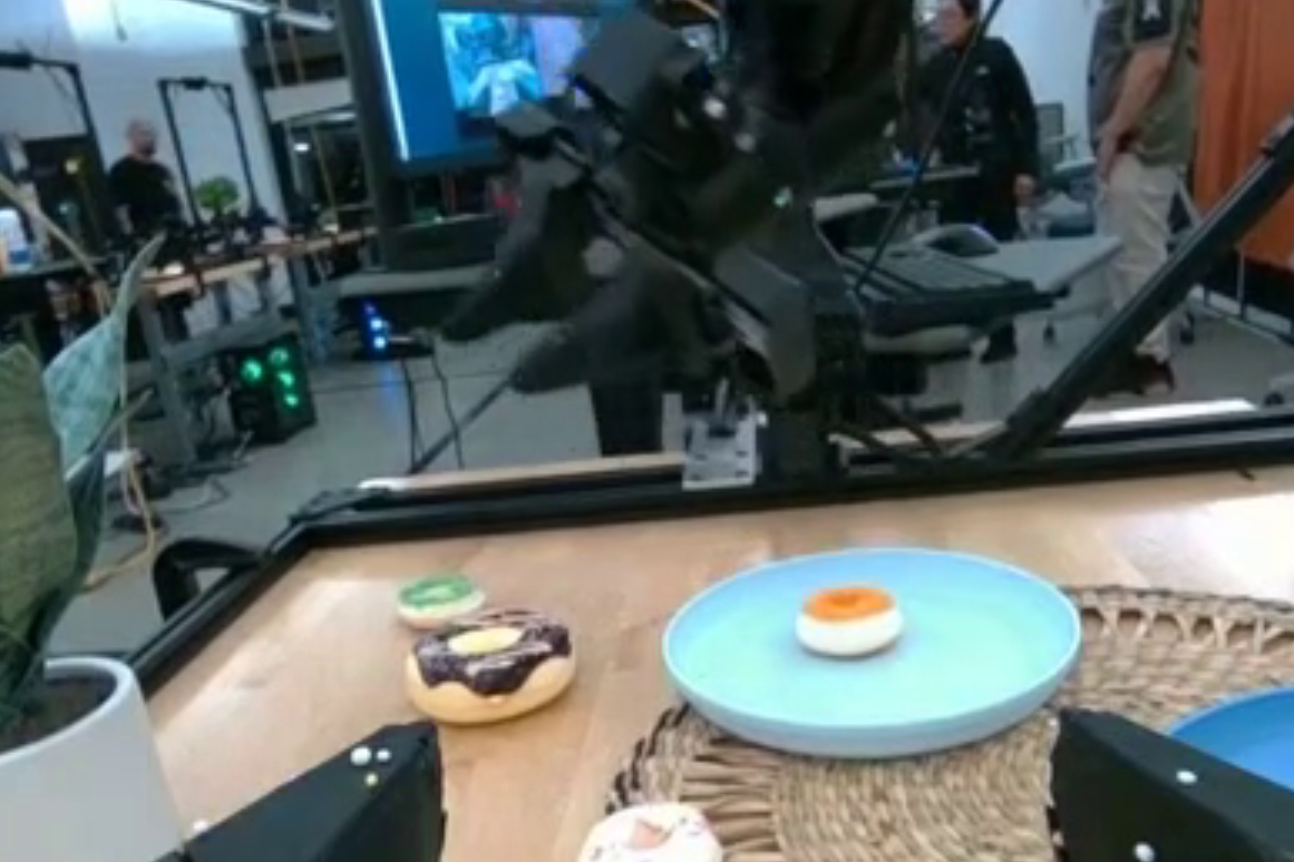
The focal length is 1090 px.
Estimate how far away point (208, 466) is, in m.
3.967
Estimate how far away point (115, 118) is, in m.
4.571
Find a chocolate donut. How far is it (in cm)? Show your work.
Position in the image: (489, 663)
Edge pixels: (410, 682), (570, 650)
Size in the image = sqrt((570 - 410)^2 + (682 - 650)^2) = 163 px
Real size: about 7.7 cm
Depth = focal length * real size / size in the image = 1090 * 7.7 / 163 = 51.5 cm
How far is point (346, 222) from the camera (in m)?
4.724
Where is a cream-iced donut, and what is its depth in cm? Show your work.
Position in the image: (653, 856)
Edge pixels: (580, 856), (720, 856)
Size in the image = 720 - 580 = 140 px
Real size: about 4.8 cm
Depth = focal length * real size / size in the image = 1090 * 4.8 / 140 = 37.4 cm
